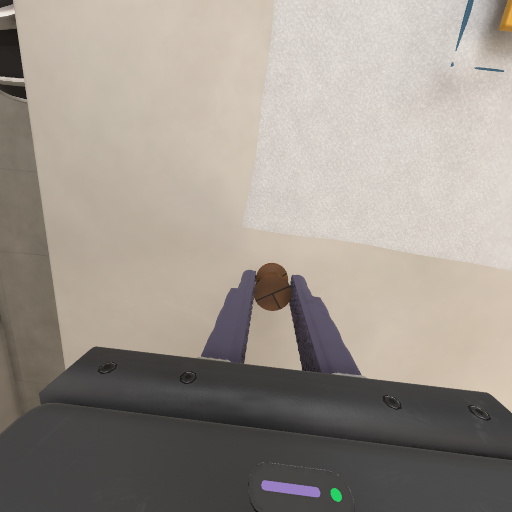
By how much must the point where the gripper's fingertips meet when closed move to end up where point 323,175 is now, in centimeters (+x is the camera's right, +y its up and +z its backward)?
(7.0, 12.8, -8.1)

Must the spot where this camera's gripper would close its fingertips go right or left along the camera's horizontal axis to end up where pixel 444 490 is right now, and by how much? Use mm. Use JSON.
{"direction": "right", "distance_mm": 22}

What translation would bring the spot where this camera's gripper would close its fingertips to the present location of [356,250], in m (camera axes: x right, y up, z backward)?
(0.121, 0.034, -0.103)

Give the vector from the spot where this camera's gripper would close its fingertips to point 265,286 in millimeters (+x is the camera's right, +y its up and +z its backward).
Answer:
(-7, 0, 14)

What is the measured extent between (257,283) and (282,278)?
21 millimetres

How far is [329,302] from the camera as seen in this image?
329 millimetres

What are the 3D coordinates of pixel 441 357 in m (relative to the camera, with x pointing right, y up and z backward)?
(0.278, -0.152, -0.342)

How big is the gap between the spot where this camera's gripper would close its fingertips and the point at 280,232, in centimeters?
11.8

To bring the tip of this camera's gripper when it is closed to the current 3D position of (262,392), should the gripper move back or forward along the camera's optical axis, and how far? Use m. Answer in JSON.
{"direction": "back", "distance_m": 0.142}

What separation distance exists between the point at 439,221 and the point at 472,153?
0.082m

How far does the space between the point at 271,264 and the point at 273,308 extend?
4.5cm

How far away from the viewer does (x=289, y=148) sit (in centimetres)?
28.1

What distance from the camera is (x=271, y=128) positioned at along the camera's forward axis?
277mm

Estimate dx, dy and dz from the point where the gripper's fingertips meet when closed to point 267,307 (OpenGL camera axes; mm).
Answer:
(-5, -18, 9)

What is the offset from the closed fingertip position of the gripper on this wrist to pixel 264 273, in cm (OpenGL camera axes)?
(-0.7, 0.9, -1.5)

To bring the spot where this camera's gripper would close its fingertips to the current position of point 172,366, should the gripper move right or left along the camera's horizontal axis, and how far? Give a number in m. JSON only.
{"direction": "left", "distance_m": 0.041}

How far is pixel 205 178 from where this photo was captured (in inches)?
11.65

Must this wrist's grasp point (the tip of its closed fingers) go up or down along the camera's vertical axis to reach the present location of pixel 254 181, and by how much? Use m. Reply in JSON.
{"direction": "up", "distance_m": 0.122}

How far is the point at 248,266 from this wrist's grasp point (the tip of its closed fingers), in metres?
0.120

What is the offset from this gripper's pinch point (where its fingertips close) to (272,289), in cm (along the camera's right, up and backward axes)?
(-0.1, -0.2, 1.4)
